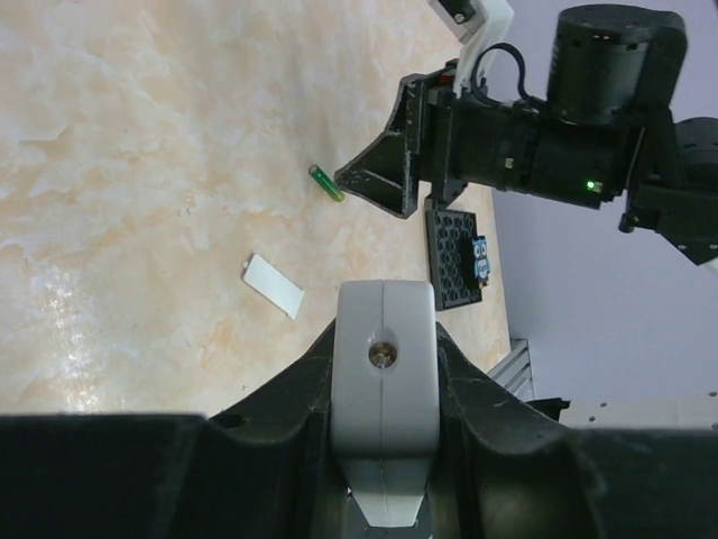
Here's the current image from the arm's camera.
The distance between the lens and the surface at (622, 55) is 0.253 m.
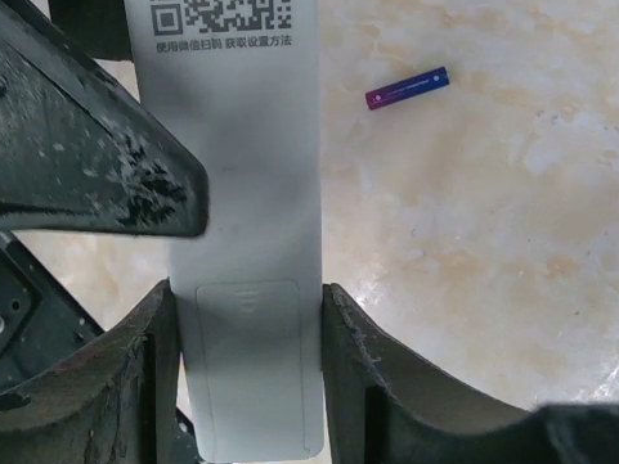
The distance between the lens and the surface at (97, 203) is 0.085 m.
